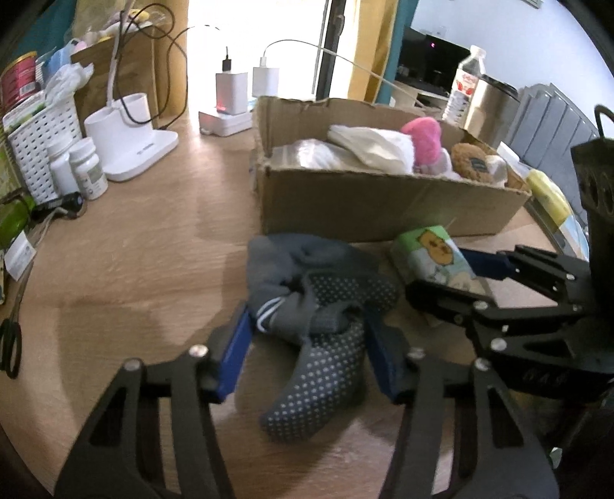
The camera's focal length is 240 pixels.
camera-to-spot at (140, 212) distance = 16.6 centimeters
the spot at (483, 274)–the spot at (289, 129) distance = 20.7 centimeters
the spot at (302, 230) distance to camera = 14.3 centimeters
